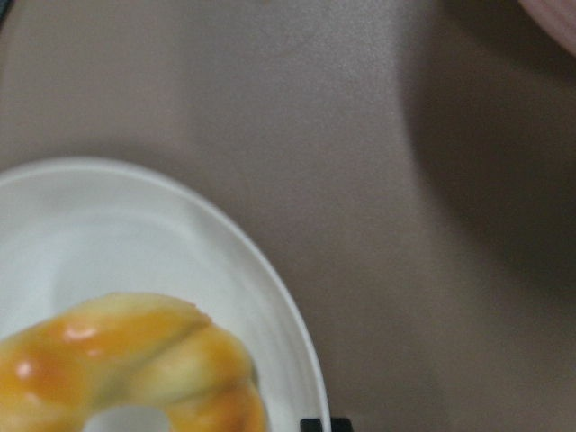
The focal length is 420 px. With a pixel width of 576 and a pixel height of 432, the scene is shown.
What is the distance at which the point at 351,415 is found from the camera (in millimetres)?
161

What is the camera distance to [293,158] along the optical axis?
0.547 ft

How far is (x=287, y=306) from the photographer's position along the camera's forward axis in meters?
0.162

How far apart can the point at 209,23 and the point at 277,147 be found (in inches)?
2.37

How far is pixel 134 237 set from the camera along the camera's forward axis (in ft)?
0.574

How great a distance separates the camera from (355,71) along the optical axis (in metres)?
0.163

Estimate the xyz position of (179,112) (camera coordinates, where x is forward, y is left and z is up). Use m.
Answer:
(0.175, 0.046, 0.043)

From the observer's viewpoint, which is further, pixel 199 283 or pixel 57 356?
pixel 199 283

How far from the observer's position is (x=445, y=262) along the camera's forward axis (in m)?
0.156

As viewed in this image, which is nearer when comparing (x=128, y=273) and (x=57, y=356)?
(x=57, y=356)

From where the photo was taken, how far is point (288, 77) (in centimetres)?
16.8

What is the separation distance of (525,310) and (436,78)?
0.301ft

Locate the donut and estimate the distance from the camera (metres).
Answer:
(127, 369), 0.149 metres

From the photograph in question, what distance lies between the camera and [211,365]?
0.153 m

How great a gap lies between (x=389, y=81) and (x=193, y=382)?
13.5 centimetres

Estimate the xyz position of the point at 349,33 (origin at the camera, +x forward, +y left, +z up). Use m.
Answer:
(0.164, -0.024, 0.071)

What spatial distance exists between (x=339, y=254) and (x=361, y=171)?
0.033 m

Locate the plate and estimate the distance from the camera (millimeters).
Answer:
(226, 271), 168 millimeters
